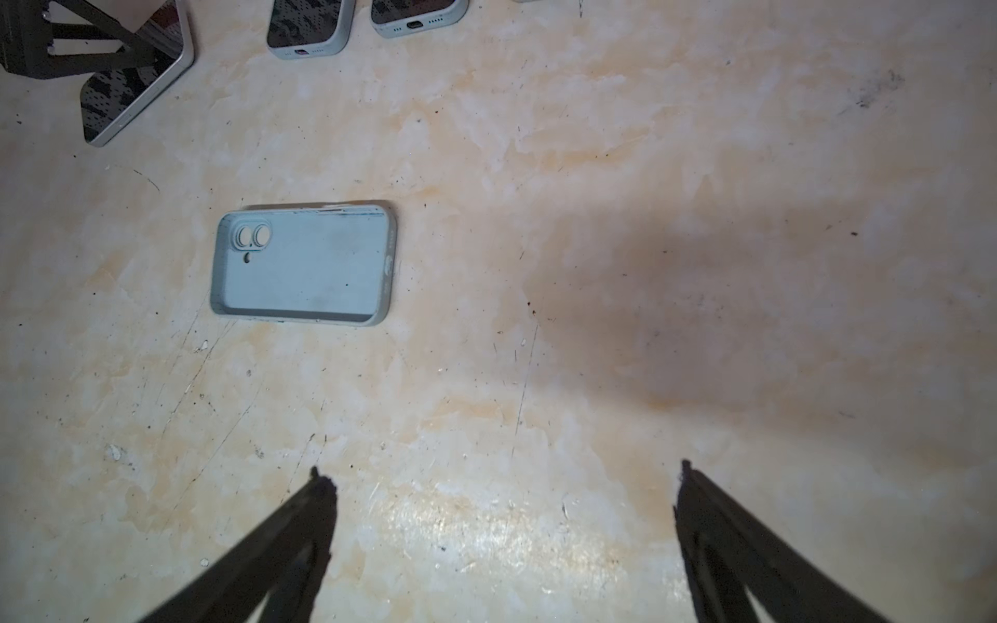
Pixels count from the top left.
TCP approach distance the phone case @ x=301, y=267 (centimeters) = 17.2
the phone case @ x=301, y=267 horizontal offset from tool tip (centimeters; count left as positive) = 14.2
